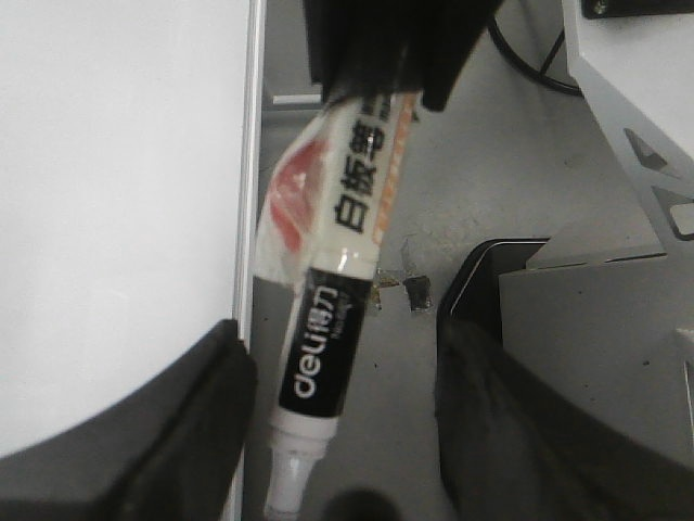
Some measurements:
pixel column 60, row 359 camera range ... 296 millimeters
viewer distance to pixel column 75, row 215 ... 313 millimeters
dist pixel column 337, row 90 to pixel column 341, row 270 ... 38 millimeters
